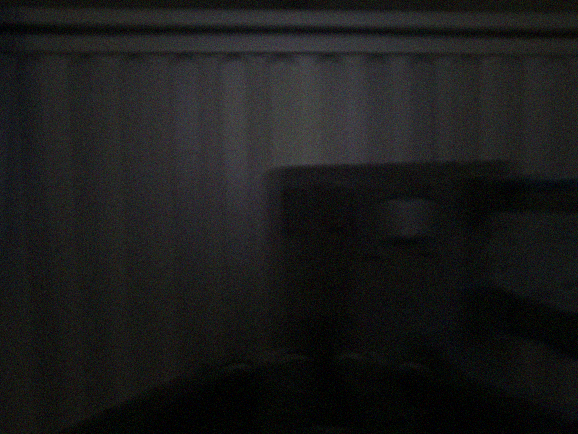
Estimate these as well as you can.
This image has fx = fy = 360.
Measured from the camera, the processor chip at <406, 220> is twenty-eight centimetres away.
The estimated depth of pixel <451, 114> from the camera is thirty centimetres.
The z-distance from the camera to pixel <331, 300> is twenty-nine centimetres.
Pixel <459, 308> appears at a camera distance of thirty centimetres.
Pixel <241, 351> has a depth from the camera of thirty centimetres.
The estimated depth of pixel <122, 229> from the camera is twenty-nine centimetres.
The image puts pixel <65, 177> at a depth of twenty-nine centimetres.
